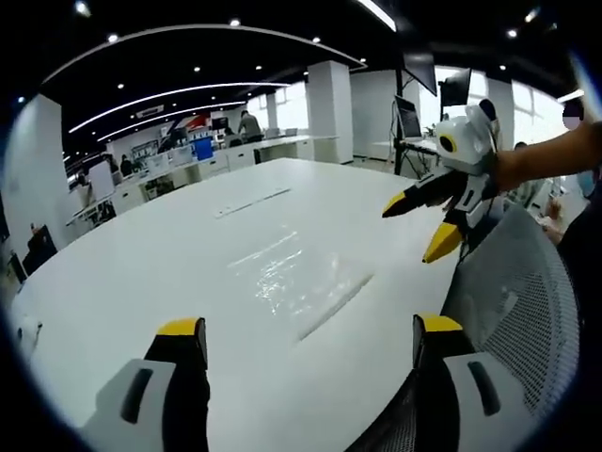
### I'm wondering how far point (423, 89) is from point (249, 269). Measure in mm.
4923 millimeters

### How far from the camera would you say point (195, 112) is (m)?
5.308 meters

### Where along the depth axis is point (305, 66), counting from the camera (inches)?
151.9 inches

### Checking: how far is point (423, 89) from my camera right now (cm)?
304.9 centimeters

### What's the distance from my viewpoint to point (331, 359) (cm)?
19.3 centimeters

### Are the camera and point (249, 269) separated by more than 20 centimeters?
Yes

